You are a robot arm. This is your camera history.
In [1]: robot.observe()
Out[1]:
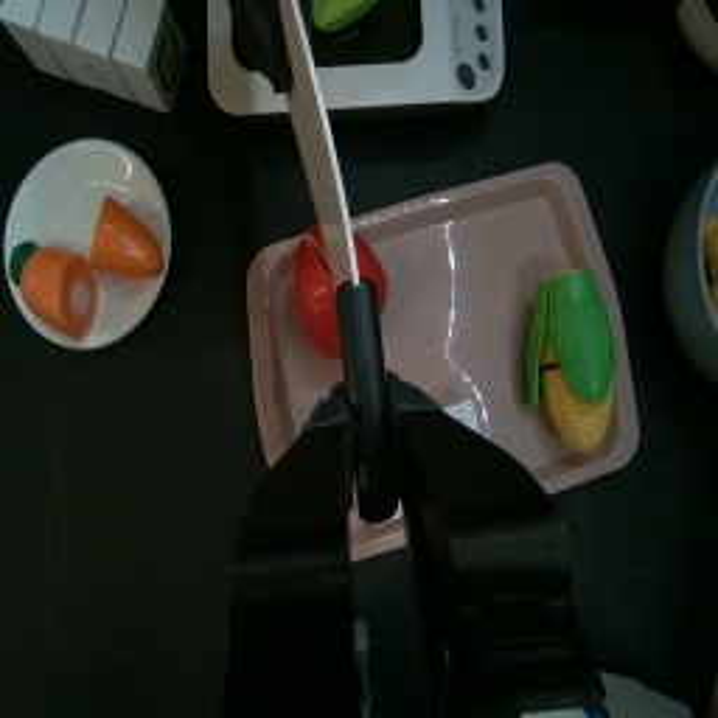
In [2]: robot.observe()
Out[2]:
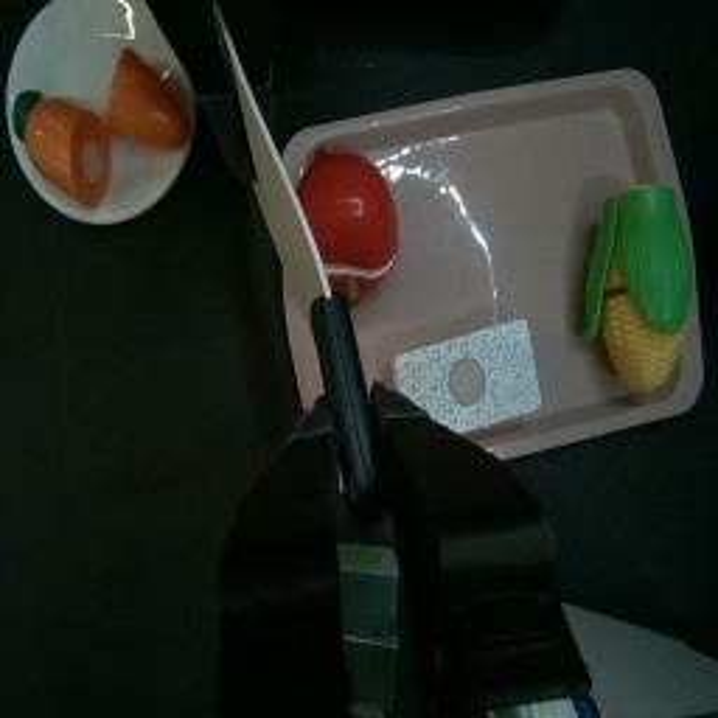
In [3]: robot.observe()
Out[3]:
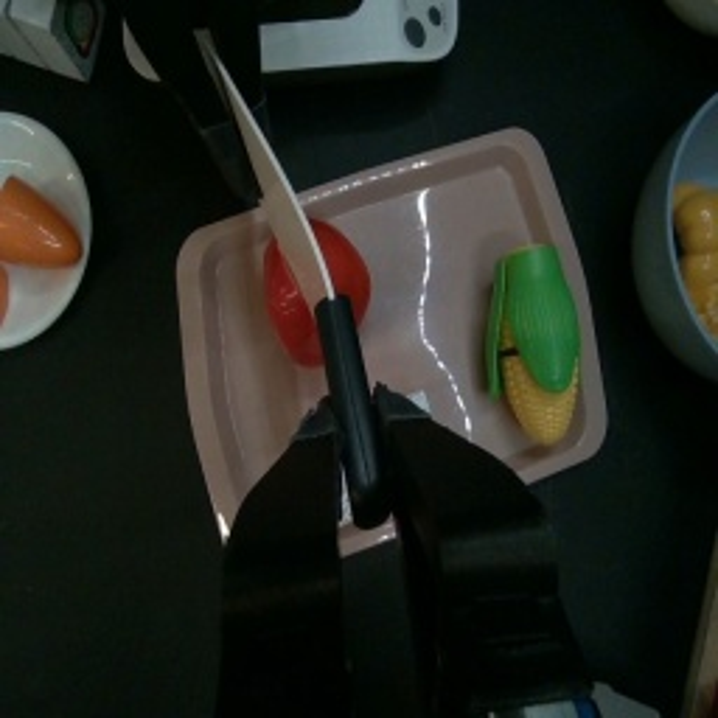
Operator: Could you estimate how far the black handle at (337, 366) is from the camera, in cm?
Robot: The camera sees the black handle at (337, 366) at a depth of 12.1 centimeters.
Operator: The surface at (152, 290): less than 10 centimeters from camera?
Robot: nope
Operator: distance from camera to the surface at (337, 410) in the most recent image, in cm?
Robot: The surface at (337, 410) in the most recent image has a depth from the camera of 11.8 centimeters.
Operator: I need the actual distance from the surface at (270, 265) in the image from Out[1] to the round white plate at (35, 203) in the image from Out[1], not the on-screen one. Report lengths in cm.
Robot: Taking depth into account, the surface at (270, 265) in the image from Out[1] and the round white plate at (35, 203) in the image from Out[1] are 14.0 centimeters apart.
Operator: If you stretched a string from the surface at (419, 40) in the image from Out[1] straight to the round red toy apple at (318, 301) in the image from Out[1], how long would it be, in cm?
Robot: Taking depth into account, the surface at (419, 40) in the image from Out[1] and the round red toy apple at (318, 301) in the image from Out[1] are 15.2 centimeters apart.
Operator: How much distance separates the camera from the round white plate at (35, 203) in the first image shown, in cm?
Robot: The round white plate at (35, 203) in the first image shown sits 25.6 centimeters from the camera.
